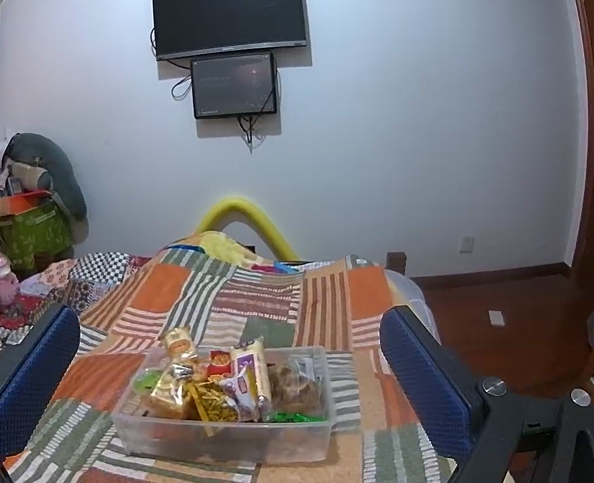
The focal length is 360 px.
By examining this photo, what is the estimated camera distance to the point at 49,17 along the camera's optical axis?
4.606 feet

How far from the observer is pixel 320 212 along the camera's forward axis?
182.3cm

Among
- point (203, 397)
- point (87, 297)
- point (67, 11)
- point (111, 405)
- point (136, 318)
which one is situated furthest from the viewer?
point (67, 11)

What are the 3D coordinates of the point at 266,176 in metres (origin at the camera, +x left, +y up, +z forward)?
(0.148, 0.318, 1.758)

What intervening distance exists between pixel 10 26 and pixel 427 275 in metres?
2.951

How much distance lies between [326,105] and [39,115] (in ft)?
5.350

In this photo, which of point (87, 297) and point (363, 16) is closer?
point (87, 297)

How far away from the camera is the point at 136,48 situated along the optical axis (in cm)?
151.3

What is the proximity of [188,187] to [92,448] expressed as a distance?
1.539 meters

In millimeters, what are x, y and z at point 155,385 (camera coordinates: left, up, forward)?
(156, -170, 370)

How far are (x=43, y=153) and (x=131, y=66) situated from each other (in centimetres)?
68.2

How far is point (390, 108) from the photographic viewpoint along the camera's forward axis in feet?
5.383

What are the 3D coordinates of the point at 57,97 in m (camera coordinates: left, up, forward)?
(1.321, 0.804, 1.575)

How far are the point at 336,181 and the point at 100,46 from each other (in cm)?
144.4

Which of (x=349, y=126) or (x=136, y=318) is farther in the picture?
(x=349, y=126)

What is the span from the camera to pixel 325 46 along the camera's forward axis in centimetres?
153.8

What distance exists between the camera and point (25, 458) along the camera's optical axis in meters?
0.315

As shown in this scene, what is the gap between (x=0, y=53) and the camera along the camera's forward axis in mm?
1444

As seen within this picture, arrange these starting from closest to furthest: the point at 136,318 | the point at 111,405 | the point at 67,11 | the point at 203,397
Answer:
1. the point at 203,397
2. the point at 111,405
3. the point at 136,318
4. the point at 67,11

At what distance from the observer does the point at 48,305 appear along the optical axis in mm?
977

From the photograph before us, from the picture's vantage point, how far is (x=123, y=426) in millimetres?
352

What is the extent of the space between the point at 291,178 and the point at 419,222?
717 millimetres

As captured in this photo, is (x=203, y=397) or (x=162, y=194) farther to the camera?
(x=162, y=194)
